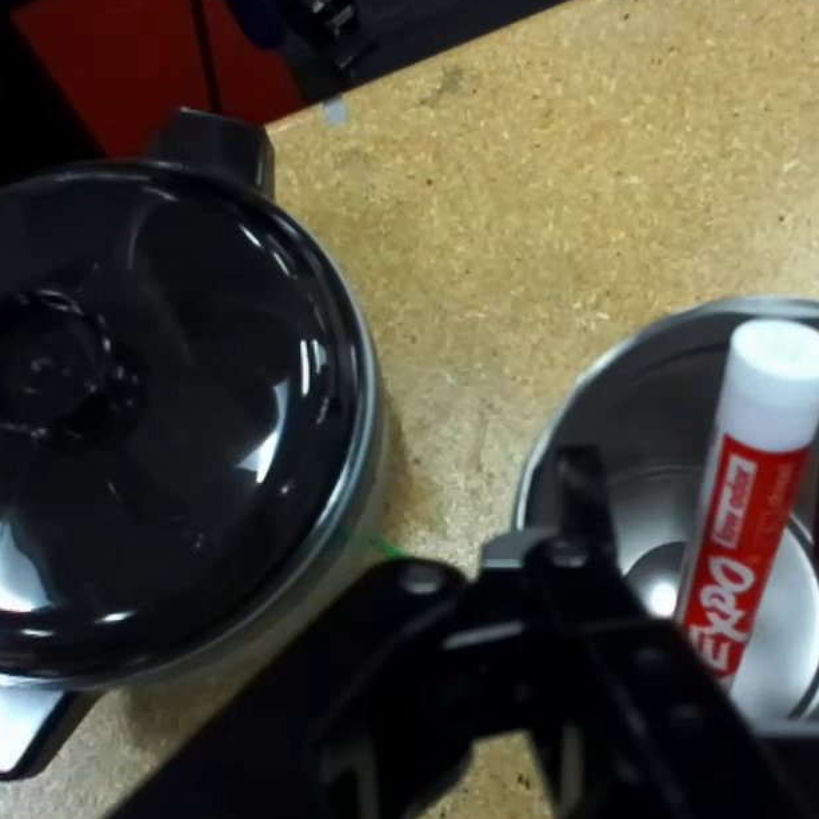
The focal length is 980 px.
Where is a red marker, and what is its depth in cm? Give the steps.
Pixel: (743, 512)
Opposite edges: (701, 485), (790, 514)
Size in pixels = √((790 − 701)² + (514 − 485)²) = 94 px
Physical size ≈ 1.7 cm
Depth = focal length × physical size ÷ size in pixels = 980 × 1.7 ÷ 94 = 17.7 cm
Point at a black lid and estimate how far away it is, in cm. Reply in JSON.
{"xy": [91, 440], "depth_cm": 19.5}
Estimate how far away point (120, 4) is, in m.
0.53
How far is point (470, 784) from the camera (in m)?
0.25
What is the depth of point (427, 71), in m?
0.32
